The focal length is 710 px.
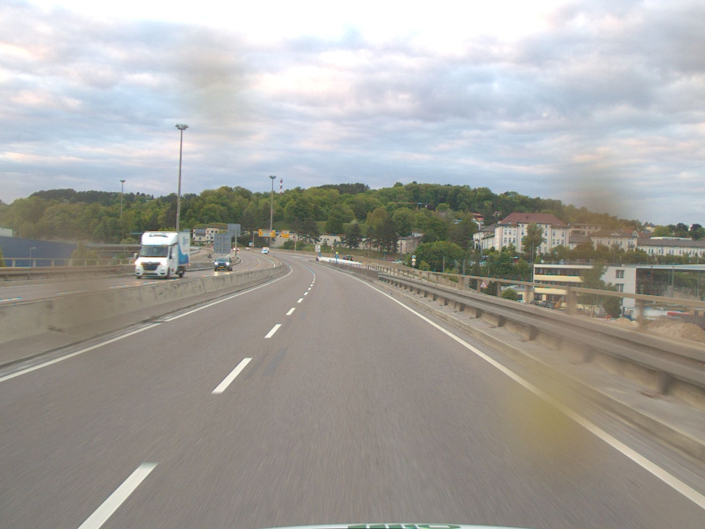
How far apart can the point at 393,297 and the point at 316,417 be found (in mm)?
23786

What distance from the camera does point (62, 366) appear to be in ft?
34.2

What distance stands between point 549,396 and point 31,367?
23.5 ft

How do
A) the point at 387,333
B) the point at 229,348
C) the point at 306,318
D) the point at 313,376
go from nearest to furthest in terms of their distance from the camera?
the point at 313,376
the point at 229,348
the point at 387,333
the point at 306,318

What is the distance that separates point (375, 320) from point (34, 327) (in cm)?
882

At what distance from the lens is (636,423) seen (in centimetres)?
682

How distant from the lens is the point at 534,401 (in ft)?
26.0

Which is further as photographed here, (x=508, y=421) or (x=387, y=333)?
(x=387, y=333)

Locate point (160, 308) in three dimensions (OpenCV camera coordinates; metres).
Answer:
(-5.57, 1.21, 20.74)

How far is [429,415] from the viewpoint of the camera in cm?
716

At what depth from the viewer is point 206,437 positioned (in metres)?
6.43

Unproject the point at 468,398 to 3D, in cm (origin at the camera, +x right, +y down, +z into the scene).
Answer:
(133, 146, 816)

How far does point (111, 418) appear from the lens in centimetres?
700

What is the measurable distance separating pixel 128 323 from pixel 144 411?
31.6ft

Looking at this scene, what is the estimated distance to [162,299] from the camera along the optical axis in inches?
865

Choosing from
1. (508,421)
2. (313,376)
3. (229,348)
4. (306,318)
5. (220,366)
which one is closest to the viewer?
(508,421)

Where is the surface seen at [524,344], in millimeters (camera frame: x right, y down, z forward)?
(2867, 1283, 11850)

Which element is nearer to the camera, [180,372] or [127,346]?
[180,372]

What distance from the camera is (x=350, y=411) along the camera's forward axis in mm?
7364

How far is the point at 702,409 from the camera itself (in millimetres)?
6690

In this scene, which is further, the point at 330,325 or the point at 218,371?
the point at 330,325

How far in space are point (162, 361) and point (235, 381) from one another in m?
2.28

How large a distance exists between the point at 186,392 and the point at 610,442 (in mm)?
4783
